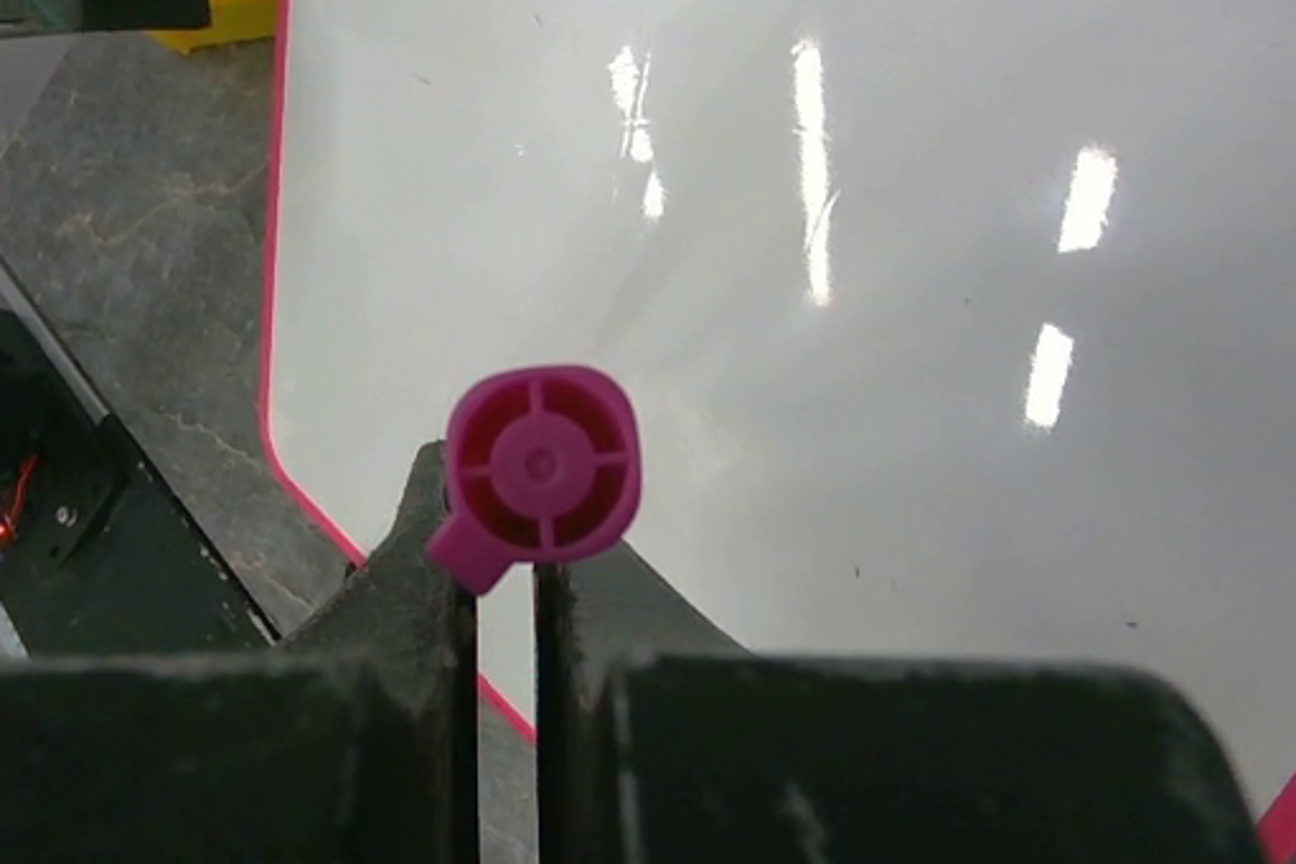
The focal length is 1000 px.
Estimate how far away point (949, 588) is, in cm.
20.2
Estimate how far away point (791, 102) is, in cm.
20.8
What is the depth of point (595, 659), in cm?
8.1
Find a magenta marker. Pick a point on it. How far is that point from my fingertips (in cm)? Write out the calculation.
Where the fingertips would meet: at (508, 471), depth ≈ 14.9 cm
Magenta marker: at (542, 451), depth ≈ 8.9 cm
Forward = object depth - fingertip depth = 8.9 - 14.9 = -6.0 cm
Right of the fingertips ≈ 0.4 cm
Down from the fingertips ≈ -0.9 cm
Total distance = sqrt(forward^2 + right^2 + down^2) = sqrt((-6.0)^2 + 0.4^2 + (-0.9)^2) = 6.1 cm
